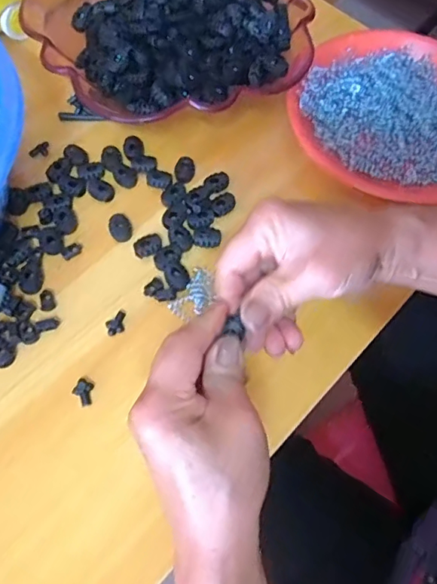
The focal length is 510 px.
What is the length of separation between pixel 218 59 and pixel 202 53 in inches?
0.61

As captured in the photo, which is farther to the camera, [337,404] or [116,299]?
[337,404]

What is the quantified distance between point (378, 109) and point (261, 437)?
318 millimetres

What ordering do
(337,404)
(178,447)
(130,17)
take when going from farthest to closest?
(337,404) > (130,17) > (178,447)

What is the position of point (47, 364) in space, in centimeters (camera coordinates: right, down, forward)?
(-11.7, 4.8, 35.6)

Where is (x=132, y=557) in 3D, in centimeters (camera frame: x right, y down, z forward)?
(-5.1, 15.4, 32.1)

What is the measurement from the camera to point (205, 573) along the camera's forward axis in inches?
9.79

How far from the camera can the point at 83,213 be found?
406mm

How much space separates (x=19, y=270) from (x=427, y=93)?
0.385 metres

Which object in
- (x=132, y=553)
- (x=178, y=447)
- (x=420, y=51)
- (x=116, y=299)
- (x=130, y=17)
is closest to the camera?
(x=178, y=447)

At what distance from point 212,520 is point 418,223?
0.191 m

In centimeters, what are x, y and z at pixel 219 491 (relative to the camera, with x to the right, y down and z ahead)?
(0.1, 9.1, 25.0)

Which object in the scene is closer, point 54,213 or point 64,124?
point 54,213

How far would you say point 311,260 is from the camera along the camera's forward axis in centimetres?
28.0

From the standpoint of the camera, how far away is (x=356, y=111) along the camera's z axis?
43.9 cm

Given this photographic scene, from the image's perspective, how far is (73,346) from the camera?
36.3 cm

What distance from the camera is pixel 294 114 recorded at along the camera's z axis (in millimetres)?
427

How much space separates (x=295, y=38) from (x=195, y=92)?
0.104 metres

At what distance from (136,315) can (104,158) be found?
14.1cm

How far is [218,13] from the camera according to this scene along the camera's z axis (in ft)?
1.396

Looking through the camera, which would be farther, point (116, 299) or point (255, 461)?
point (116, 299)

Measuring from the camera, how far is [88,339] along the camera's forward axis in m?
0.366

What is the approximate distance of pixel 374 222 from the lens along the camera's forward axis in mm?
287
